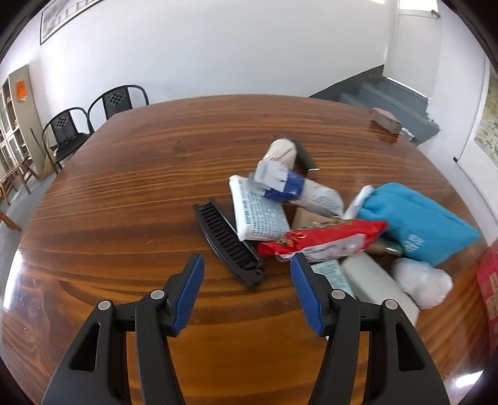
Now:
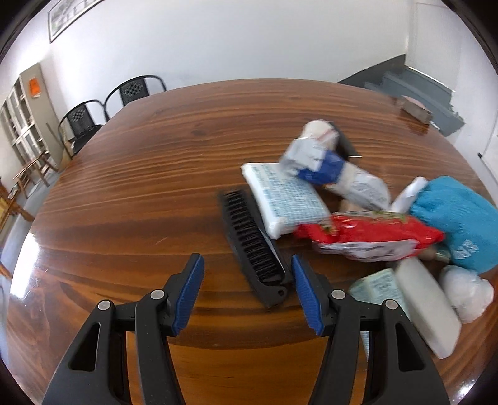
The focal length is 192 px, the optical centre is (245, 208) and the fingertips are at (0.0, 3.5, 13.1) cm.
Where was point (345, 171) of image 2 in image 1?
[306, 188]
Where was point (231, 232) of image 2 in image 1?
[210, 234]
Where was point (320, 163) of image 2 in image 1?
[284, 184]
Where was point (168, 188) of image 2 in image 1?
[152, 199]
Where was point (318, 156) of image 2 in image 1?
[282, 177]
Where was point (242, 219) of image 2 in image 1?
[217, 224]
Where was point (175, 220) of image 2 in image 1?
[161, 225]
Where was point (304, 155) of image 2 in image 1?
[271, 178]
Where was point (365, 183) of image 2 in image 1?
[322, 196]
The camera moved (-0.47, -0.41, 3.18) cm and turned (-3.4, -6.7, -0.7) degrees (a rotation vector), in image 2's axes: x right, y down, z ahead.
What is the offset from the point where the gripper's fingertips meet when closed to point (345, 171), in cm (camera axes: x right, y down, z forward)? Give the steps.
In image 1: (306, 188)
Lens distortion: too large to triangulate
Estimated depth: about 14.5 cm
Right of the camera: about 8.5 cm
Down from the camera: about -3.1 cm
Offset = (right, down, depth) - fingertips = (8.5, -3.1, 14.5) - (0.0, 3.5, 13.1) = (8.5, -6.6, 1.4) cm
Would the fingertips close on that exact spot? no
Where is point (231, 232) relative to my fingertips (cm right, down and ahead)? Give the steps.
In image 1: (210, 234)
Lens distortion: too large to triangulate
Estimated depth: about 13.4 cm
Right of the camera = (x - centre x) * depth / focal length = (231 - 245) * 13.4 / 192 = -1.0 cm
Down from the camera = (y - centre y) * depth / focal length = (232 - 208) * 13.4 / 192 = 1.7 cm
Offset = (right, down, depth) - fingertips = (-1.0, 1.7, 13.4) - (0.0, 3.5, 13.1) = (-1.0, -1.8, 0.3) cm
Would the fingertips close on that exact spot? maybe
